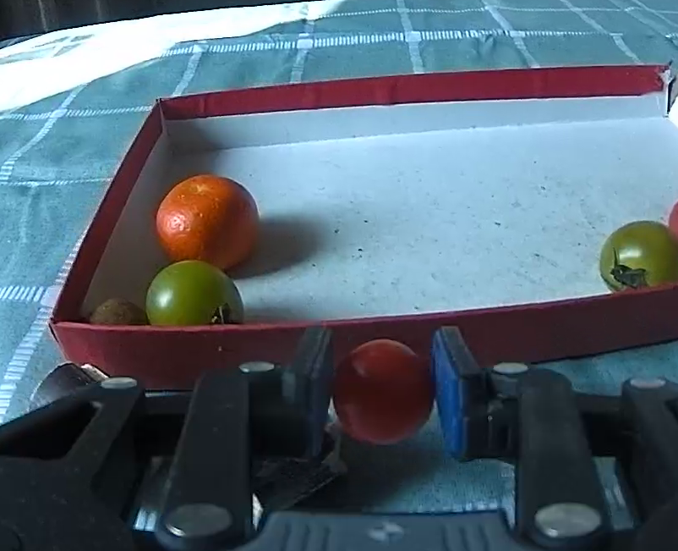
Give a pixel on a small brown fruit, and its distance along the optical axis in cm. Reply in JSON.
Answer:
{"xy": [120, 311], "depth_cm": 21.2}

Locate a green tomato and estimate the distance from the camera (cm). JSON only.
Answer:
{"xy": [193, 294], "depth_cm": 20.9}

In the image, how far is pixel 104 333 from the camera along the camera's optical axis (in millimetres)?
193

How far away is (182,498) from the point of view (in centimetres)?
6.9

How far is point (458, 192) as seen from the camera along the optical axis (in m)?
0.299

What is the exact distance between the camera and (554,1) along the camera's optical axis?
587mm

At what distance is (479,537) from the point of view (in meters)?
0.062

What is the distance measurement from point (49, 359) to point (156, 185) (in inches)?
4.78

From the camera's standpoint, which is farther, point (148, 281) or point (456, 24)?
point (456, 24)

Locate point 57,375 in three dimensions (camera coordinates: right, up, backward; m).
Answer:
(-0.087, -0.033, -0.181)

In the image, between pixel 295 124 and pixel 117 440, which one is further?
pixel 295 124

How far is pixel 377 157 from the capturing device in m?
0.329

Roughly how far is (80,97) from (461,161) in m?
0.305

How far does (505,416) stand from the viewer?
9.8cm

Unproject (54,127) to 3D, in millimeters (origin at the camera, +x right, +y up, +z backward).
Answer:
(-204, 99, -407)

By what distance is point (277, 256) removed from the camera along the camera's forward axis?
0.881ft

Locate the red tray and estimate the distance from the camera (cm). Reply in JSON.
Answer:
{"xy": [487, 332], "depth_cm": 19.4}

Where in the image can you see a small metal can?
(68,378)

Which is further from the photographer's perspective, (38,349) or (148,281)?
(148,281)

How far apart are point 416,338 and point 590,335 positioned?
60 millimetres

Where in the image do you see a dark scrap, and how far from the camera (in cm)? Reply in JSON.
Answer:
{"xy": [293, 476], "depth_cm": 16.3}

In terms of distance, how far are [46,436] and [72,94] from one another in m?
0.438

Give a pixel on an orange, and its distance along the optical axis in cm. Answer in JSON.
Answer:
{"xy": [207, 222], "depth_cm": 24.6}
